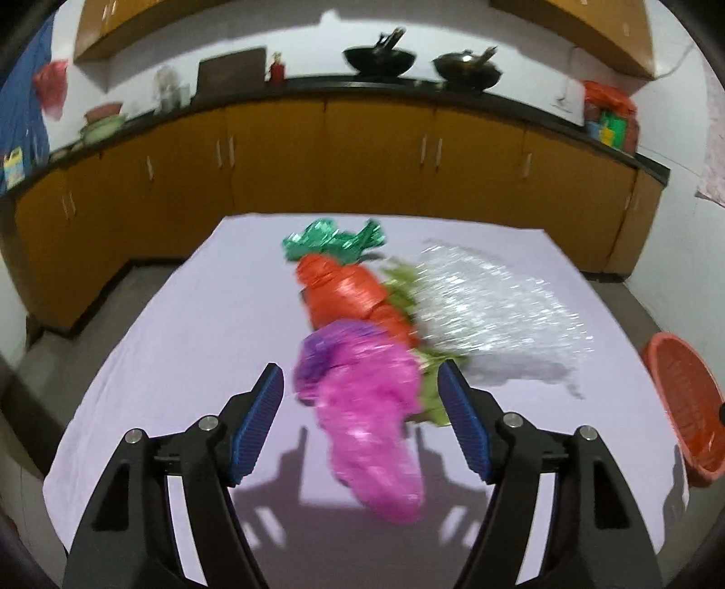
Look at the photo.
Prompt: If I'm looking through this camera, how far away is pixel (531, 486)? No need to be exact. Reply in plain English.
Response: The distance from the camera to pixel (531, 486) comes out to 4 centimetres.

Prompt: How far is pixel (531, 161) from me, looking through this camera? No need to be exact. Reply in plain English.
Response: The estimated depth of pixel (531, 161) from the camera is 88 centimetres.

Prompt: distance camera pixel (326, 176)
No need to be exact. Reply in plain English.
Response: Relative to the camera, pixel (326, 176) sits at a depth of 96 centimetres.

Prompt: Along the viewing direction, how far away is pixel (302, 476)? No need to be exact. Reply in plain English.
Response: The camera sees pixel (302, 476) at a depth of 15 centimetres.

